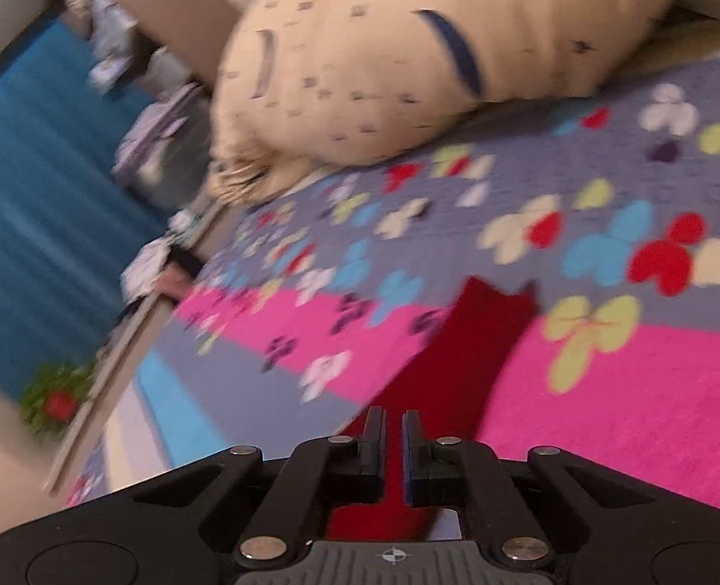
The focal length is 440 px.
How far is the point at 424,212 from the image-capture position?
20.12 inches

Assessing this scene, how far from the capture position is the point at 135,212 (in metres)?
2.091

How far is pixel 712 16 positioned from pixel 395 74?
0.372 metres

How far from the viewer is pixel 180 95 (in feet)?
5.520

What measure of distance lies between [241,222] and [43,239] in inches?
54.45

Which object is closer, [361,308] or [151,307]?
[361,308]

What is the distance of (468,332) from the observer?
0.311m

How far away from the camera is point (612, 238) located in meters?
0.272

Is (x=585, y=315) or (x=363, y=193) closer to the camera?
(x=585, y=315)

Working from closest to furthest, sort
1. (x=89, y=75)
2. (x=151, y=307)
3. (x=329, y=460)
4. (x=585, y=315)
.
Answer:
(x=329, y=460) < (x=585, y=315) < (x=151, y=307) < (x=89, y=75)

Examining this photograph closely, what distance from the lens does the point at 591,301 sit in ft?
0.839

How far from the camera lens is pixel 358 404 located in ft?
1.209

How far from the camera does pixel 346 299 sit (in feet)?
1.679

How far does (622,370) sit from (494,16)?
319mm

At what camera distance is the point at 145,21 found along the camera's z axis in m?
1.509

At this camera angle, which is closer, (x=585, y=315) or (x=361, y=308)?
(x=585, y=315)

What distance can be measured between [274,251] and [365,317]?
0.437m

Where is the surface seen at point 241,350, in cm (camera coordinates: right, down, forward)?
(-18.0, 8.6, 65.7)

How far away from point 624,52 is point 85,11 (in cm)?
248.1

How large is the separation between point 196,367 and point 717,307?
785mm

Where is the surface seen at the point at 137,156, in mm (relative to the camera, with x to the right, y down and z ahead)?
(-941, -576, 1651)

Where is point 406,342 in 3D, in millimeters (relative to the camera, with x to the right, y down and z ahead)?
(39, 43, 378)

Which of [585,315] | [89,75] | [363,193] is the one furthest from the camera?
[89,75]
